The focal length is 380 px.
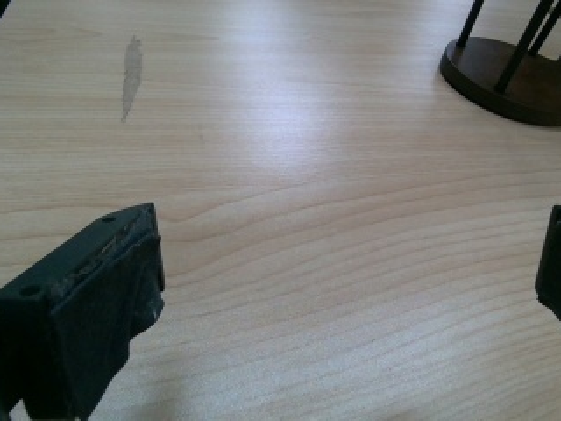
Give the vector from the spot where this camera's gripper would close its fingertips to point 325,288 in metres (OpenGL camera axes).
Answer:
(-0.002, -0.026, -0.027)

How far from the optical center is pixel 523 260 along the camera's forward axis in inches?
6.16

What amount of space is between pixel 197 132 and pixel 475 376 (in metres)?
0.16

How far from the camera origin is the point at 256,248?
147 mm

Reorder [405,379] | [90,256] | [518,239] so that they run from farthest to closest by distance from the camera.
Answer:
[518,239] > [405,379] > [90,256]

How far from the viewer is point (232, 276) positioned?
13.7 centimetres

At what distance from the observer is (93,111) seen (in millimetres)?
194

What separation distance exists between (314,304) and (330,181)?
6.5 centimetres

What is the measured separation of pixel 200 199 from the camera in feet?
0.53

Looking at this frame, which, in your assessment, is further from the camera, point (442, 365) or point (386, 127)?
point (386, 127)

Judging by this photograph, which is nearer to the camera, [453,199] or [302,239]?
[302,239]

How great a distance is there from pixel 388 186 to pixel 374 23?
8.33 inches

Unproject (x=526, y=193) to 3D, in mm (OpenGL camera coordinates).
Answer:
(129, 9, -188)

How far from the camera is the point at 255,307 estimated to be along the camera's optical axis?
0.13 m

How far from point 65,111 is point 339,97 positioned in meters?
0.15

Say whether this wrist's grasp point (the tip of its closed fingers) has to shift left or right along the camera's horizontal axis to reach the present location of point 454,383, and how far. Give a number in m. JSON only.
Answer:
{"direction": "right", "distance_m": 0.037}

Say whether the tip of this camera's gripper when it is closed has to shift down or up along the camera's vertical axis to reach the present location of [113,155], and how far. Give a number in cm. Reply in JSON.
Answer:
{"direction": "up", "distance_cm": 2.6}

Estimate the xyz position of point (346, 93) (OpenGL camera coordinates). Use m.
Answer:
(0.041, 0.073, -0.235)

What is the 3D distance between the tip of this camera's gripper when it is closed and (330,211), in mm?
54

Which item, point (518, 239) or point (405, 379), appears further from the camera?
point (518, 239)

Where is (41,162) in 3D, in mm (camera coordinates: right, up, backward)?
(-99, 20, -165)

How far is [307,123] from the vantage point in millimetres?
208

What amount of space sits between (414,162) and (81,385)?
176 millimetres

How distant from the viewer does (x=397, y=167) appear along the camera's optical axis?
0.625 ft

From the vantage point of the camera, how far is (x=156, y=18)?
27.5 centimetres

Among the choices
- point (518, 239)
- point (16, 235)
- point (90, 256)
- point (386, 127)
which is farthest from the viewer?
point (386, 127)

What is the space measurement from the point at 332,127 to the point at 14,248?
0.15 metres
